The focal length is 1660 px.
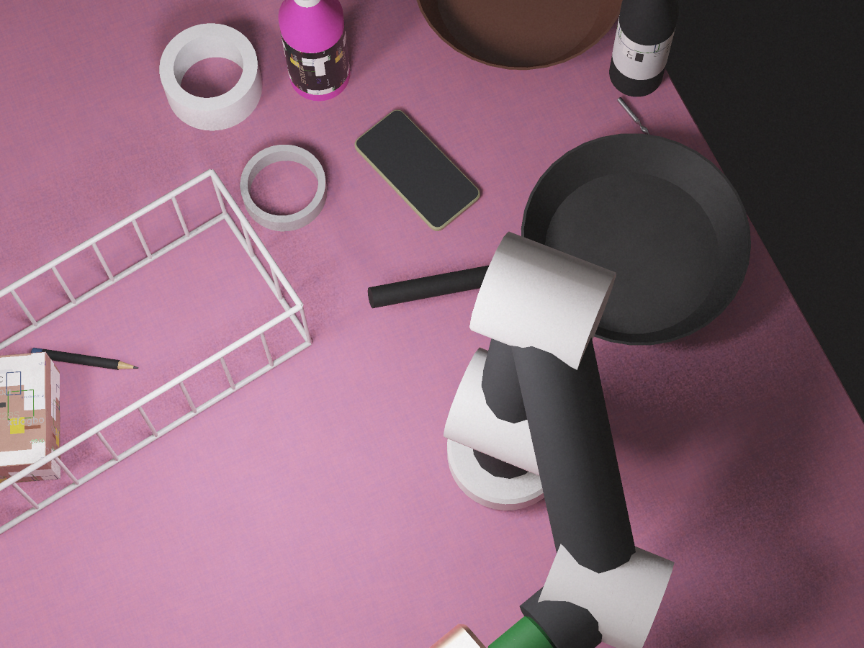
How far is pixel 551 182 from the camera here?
5.796 feet

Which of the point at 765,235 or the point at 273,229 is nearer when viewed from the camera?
the point at 273,229

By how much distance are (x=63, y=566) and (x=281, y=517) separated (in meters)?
0.224

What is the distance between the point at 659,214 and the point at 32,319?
0.672 metres

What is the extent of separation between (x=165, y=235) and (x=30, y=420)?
26.1 centimetres

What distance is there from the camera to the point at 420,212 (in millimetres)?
1784

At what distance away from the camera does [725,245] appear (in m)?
1.761

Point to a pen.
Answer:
[85,359]

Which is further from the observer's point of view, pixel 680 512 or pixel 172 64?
pixel 172 64

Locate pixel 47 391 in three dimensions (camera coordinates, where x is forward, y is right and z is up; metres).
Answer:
(1.671, -0.387, -0.068)

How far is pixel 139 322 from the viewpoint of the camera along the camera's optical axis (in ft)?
5.754

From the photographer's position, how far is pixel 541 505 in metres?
1.683

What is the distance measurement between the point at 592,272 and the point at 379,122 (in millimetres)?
489

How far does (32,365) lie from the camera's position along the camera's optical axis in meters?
1.670

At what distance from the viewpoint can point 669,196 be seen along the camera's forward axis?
179.2 cm

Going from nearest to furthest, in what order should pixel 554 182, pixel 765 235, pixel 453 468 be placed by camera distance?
pixel 453 468, pixel 554 182, pixel 765 235

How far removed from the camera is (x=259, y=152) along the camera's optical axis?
179.2 cm

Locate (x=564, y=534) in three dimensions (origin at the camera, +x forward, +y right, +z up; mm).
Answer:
(1463, 117, -186)
